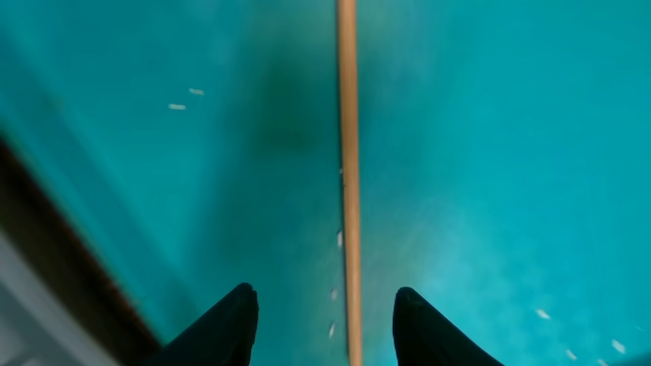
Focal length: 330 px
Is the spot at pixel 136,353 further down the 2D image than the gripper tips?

Yes.

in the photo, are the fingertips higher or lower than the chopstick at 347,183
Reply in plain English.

In the photo, the fingertips appear lower than the chopstick at 347,183.

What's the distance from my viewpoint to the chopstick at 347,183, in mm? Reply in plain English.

From the viewpoint of this photo, the chopstick at 347,183 is 137 millimeters away.

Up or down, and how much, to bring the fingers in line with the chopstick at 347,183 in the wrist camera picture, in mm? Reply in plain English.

In the end effector's frame, the chopstick at 347,183's up/down displacement from the approach line is 12 millimeters up.

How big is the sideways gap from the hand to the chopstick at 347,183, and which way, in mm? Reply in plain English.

Measured sideways from the fingers, the position of the chopstick at 347,183 is 9 millimeters right.

